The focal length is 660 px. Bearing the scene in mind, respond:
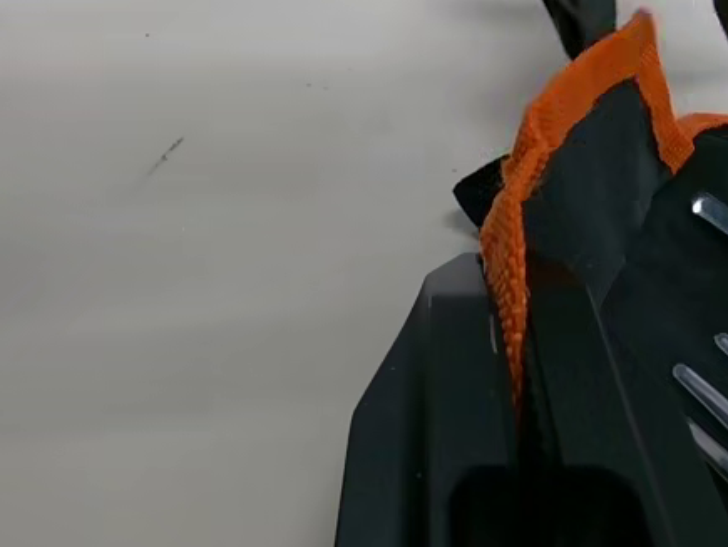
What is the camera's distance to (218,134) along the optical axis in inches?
6.03

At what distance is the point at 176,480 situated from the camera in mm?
109

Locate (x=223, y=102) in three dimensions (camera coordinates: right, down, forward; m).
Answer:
(-0.033, -0.041, 0.159)

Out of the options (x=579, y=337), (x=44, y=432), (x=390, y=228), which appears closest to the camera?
(x=579, y=337)

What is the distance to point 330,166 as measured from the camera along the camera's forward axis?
0.151m

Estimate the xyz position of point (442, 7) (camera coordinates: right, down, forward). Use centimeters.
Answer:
(2.4, -8.0, 19.0)

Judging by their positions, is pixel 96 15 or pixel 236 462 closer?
pixel 236 462

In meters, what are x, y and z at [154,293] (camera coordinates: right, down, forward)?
(-0.039, 0.004, 0.127)

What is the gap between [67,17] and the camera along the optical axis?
0.170m

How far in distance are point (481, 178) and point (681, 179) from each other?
0.060m

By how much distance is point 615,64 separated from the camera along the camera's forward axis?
0.129m

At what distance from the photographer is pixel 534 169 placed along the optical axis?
103 mm

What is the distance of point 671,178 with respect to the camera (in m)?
0.164

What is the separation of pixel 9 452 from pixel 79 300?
0.028 metres

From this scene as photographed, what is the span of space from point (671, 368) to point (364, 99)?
9.7 centimetres

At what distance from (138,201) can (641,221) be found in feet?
0.376

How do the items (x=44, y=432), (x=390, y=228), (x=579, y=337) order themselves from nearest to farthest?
1. (x=579, y=337)
2. (x=44, y=432)
3. (x=390, y=228)

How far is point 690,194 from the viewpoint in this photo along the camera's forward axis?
0.533 feet

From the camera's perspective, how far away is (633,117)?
0.470ft

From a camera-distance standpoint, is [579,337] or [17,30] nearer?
[579,337]

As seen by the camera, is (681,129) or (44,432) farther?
(681,129)

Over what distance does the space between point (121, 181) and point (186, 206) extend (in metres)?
0.015

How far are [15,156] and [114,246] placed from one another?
0.107 feet
